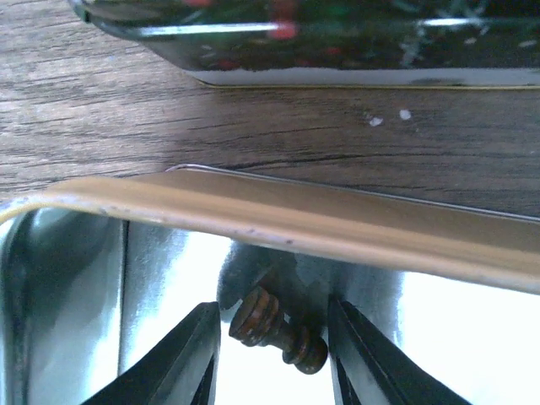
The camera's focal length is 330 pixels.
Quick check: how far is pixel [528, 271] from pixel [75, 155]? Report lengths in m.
About 0.116 m.
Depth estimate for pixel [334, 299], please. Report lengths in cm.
About 9.3 cm.
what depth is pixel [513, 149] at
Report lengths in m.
About 0.088 m.
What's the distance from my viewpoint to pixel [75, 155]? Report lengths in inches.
About 4.1 in.
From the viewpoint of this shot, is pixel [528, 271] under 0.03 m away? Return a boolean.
False
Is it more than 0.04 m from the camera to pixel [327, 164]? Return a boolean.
True
